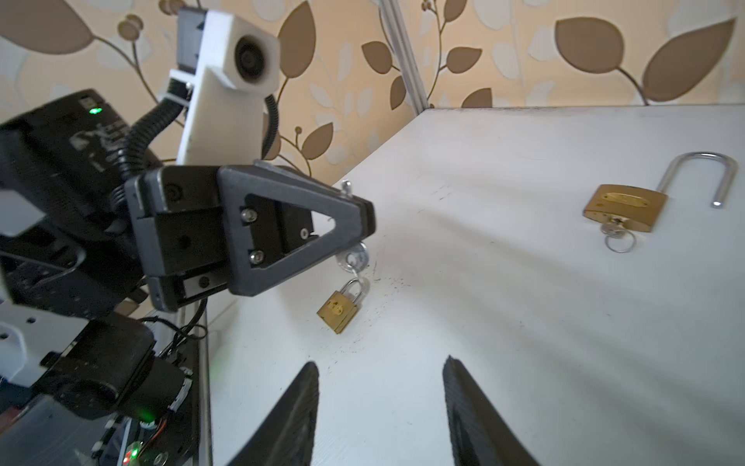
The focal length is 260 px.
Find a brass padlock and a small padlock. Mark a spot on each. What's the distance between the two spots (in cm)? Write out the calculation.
Brass padlock: at (627, 206), depth ≈ 27.1 cm
Small padlock: at (337, 311), depth ≈ 33.9 cm
Difference across the image ≈ 33.6 cm
Depth difference = 33.9 − 27.1 = 6.8 cm
Distance = √(difference across the image² + depth difference²) = √(33.6² + 6.8²) = 34.3 cm
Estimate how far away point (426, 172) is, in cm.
51.4
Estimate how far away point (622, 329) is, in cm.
21.5
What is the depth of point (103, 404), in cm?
27.4
